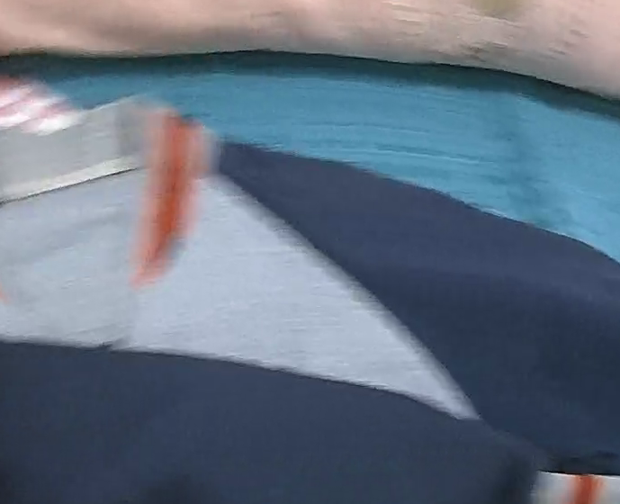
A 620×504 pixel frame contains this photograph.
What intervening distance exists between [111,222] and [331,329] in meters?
0.115

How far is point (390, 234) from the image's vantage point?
0.274 meters

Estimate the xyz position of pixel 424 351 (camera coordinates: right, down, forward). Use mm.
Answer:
(53, 44, 249)

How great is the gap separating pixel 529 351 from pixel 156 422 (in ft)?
0.579

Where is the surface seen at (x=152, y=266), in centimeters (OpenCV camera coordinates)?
(-7.1, 0.5, 24.5)

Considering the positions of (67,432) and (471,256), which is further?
(471,256)

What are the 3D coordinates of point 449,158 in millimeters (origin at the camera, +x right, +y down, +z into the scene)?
(87, -61, 341)

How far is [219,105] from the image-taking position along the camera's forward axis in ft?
1.029

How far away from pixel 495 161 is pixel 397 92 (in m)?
0.077

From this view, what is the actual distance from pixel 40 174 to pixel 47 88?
7.0 centimetres

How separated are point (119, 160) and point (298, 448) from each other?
0.170 m

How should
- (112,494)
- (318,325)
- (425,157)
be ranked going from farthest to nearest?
(425,157) → (318,325) → (112,494)

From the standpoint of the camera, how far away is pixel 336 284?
25.6cm

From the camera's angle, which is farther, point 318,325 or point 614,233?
point 614,233

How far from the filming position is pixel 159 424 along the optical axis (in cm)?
19.4

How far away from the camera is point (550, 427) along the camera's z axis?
0.243m

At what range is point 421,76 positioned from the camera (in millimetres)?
368

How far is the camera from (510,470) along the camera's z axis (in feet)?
0.717

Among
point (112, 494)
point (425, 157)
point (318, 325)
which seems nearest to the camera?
point (112, 494)

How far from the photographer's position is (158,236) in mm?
254

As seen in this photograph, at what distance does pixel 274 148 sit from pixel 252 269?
0.286ft

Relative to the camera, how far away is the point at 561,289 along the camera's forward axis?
26.5 cm

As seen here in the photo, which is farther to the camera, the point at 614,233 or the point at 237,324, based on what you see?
the point at 614,233
